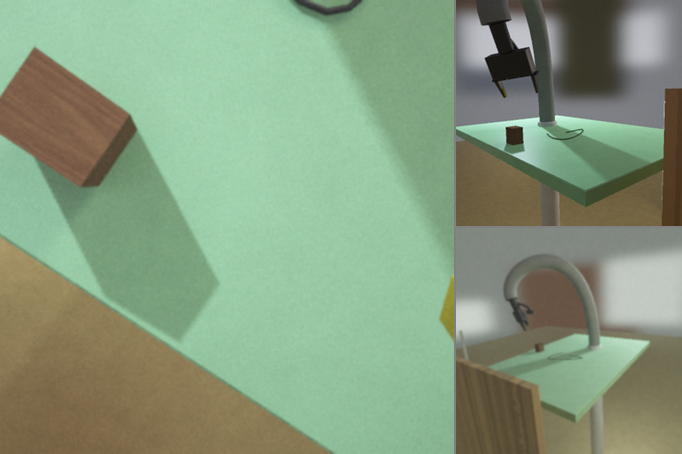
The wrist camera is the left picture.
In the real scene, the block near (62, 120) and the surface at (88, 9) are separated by 8.1 cm, point to point.
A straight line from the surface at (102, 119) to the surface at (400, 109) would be 16.5 cm long.
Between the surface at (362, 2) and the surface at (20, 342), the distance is 112.3 cm.
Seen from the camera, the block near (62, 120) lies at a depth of 17.6 cm.
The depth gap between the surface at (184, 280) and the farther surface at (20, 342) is 86.3 cm.
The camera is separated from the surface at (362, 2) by 24.1 cm.
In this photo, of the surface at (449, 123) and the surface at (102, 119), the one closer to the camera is the surface at (102, 119).
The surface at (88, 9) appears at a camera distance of 22.2 cm.
